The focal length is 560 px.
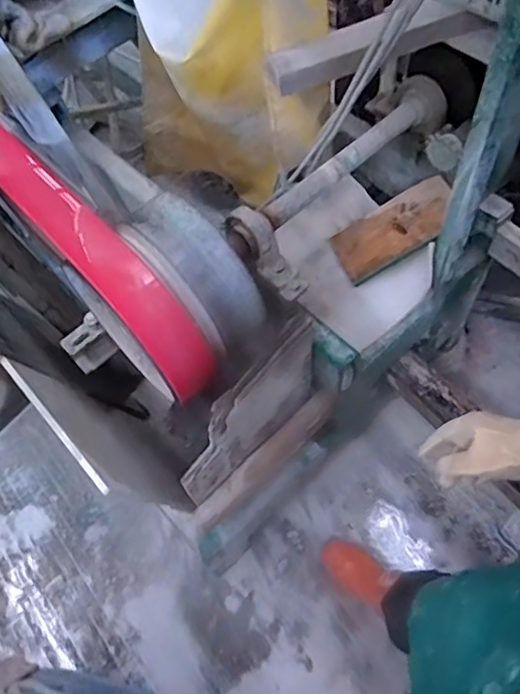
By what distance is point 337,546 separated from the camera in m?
1.225

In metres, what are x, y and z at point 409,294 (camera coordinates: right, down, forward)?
(0.289, -0.102, 1.086)

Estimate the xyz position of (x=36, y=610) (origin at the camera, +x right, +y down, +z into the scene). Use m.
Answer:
(-0.498, 0.586, 1.241)

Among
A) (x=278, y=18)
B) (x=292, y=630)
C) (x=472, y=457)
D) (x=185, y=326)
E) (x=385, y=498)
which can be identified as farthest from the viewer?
(x=385, y=498)

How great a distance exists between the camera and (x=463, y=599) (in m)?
0.658

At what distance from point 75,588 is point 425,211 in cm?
110.0

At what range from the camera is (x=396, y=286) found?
108.9 centimetres

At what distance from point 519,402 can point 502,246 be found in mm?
448

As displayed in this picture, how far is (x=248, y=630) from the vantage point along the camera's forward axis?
46.89 inches

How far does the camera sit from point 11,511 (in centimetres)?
134.2

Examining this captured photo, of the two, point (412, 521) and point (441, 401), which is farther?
point (412, 521)

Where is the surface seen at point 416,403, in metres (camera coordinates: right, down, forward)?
(0.317, 0.115, 1.134)

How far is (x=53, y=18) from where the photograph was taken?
106.1 centimetres

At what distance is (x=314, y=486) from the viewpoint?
52.08 inches

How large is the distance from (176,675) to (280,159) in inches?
42.45

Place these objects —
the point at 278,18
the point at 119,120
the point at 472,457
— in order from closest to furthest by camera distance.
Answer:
1. the point at 472,457
2. the point at 278,18
3. the point at 119,120

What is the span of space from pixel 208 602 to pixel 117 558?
0.773 ft

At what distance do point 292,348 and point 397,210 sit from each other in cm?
41.9

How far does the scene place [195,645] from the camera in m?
1.186

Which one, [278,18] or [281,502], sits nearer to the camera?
[278,18]

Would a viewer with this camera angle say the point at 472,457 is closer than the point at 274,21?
Yes

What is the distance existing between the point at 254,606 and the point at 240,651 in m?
0.091

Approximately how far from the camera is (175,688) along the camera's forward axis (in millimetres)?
1144
